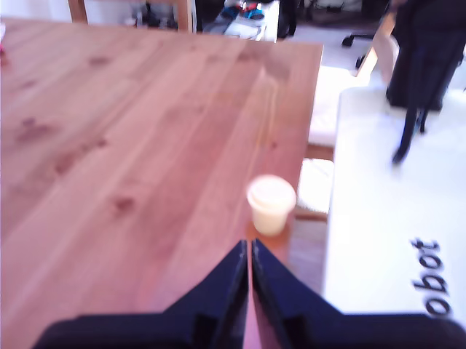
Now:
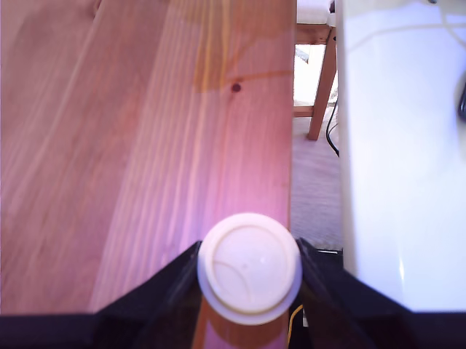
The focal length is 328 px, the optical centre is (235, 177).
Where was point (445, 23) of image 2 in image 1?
[392, 124]
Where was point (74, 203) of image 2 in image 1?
[186, 185]
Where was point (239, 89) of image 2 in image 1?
[276, 146]
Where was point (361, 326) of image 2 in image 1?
on the gripper
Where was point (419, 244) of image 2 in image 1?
[364, 213]
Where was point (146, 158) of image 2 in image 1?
[224, 170]
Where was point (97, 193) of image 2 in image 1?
[198, 181]
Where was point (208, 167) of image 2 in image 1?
[256, 177]
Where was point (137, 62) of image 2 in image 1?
[223, 131]
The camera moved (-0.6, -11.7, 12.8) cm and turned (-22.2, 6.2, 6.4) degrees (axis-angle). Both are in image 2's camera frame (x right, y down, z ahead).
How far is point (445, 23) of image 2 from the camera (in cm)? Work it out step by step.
In image 1: (392, 124)
Lens distortion: small
With the camera's turn undone = (392, 124) rotated by (22.2, -6.2, -6.4) degrees = (356, -35)
Parallax in x = 356 - 445 = -89 px
Pixels from centre = 356 - 235 = 121 px
Depth = (focal length * move right - pixels from centre * move ahead) / parallax = (328 * (-0.6) - 121 * 12.8) / (-89) = (-196.8 - 1548.8) / (-89) = -1745.6 / (-89) = 19.6 cm
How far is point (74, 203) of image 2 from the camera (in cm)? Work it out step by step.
In image 1: (186, 185)
Lens distortion: small
With the camera's turn undone = (186, 185) rotated by (22.2, -6.2, -6.4) degrees = (138, 59)
Parallax in y = 59 - 203 = -144 px
Pixels from centre = 59 - 177 = -118 px
Depth = (focal length * move down - pixels from centre * move ahead) / parallax = (328 * (-11.7) - (-118) * 12.8) / (-144) = (-3837.6 - (-1510.4)) / (-144) = -2327.2 / (-144) = 16.2 cm
